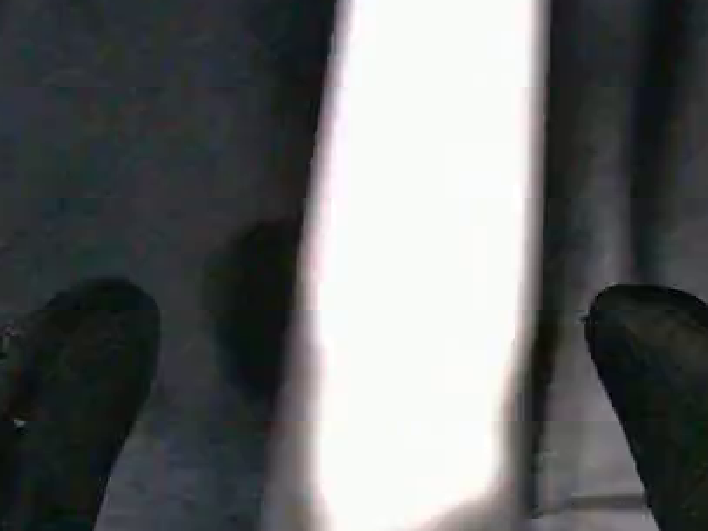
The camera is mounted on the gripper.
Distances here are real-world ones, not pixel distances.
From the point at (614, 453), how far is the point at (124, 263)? The actual distance between the point at (614, 453) and the point at (124, 263) is close to 10.2 centimetres.
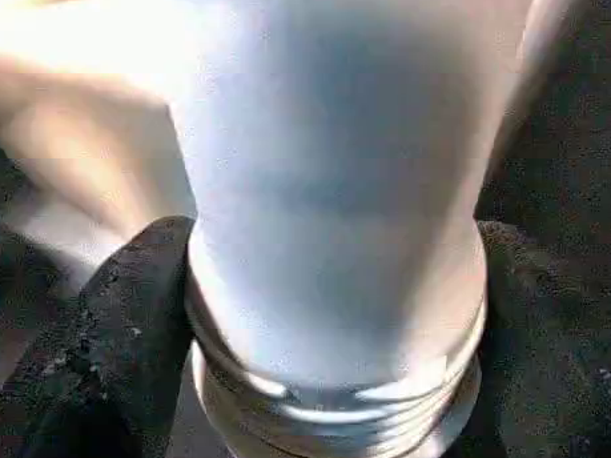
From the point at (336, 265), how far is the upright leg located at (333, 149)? The actual distance between the point at (336, 265) and the upright leg located at (333, 149) is close to 1.7 centimetres.
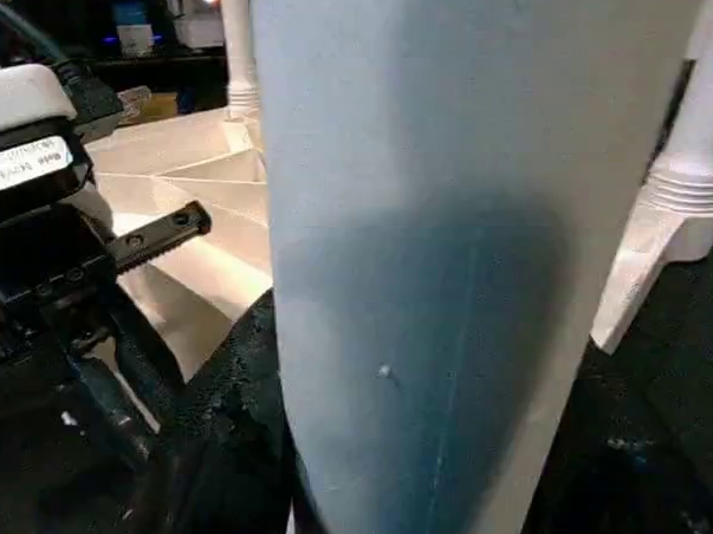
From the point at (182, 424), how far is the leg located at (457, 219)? The actual distance between the point at (182, 424) and the leg located at (457, 219) is close to 4.6 centimetres.
